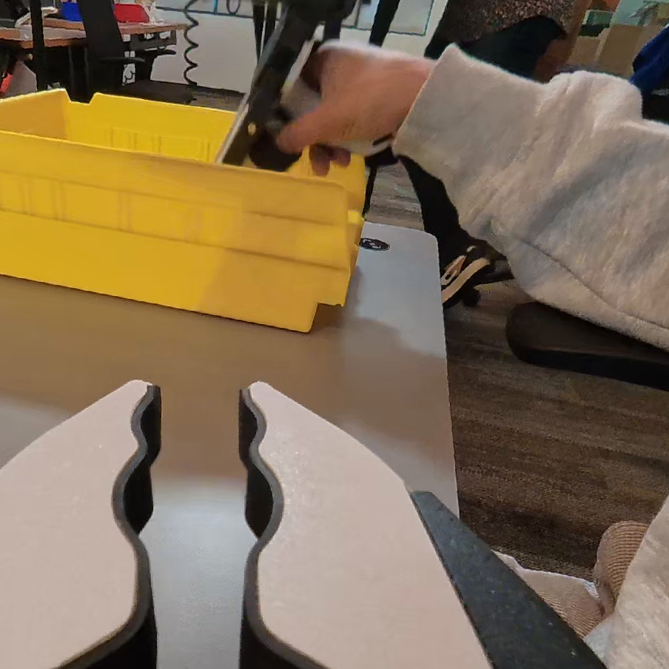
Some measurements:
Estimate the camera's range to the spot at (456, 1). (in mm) 2032 mm
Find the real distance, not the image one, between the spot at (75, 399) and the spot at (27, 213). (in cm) 16.0 cm
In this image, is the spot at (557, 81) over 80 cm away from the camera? nope
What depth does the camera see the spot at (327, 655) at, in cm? 6.5 cm
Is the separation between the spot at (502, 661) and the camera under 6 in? yep
